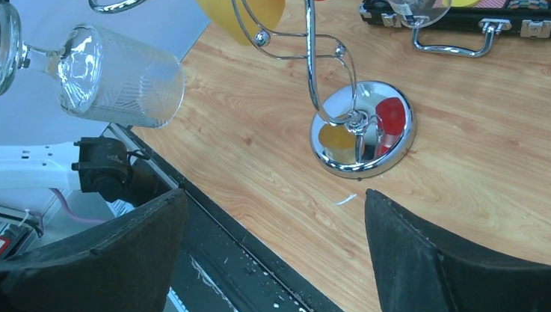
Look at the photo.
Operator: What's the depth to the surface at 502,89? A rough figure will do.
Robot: The surface at 502,89 is at a depth of 38 cm.
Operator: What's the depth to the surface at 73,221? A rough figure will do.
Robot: The surface at 73,221 is at a depth of 71 cm.
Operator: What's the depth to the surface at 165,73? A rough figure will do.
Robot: The surface at 165,73 is at a depth of 26 cm.
